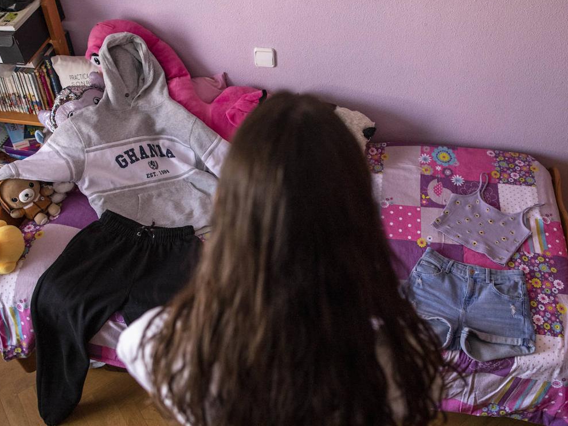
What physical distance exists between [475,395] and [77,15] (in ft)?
6.25

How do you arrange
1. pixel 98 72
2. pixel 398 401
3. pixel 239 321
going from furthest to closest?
pixel 98 72
pixel 398 401
pixel 239 321

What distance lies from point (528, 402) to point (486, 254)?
0.45 metres

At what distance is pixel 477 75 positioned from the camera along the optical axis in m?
1.86

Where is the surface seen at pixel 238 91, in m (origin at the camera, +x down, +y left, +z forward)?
(-0.46, 0.17, 2.02)

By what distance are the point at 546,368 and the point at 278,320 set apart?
1111 mm

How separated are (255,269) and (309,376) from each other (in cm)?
19

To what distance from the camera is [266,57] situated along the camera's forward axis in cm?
197

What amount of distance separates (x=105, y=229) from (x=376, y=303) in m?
1.21

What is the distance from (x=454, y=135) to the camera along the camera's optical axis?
2.06m

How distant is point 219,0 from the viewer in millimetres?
1873

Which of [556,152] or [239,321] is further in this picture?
[556,152]

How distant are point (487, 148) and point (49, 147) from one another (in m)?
1.61

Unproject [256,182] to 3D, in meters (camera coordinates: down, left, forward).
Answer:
(-0.04, 0.03, 0.60)

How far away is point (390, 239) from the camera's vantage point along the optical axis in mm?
1749

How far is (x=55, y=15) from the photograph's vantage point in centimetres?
195

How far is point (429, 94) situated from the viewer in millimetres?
1954

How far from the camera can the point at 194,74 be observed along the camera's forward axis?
2.11 metres

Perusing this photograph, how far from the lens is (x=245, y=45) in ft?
6.47

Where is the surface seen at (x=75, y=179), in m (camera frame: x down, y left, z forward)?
(-0.11, 0.69, 1.81)

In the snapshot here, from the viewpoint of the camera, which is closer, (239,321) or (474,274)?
(239,321)

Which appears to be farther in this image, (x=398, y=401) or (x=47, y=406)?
(x=47, y=406)

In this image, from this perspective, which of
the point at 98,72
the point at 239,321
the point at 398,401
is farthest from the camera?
the point at 98,72
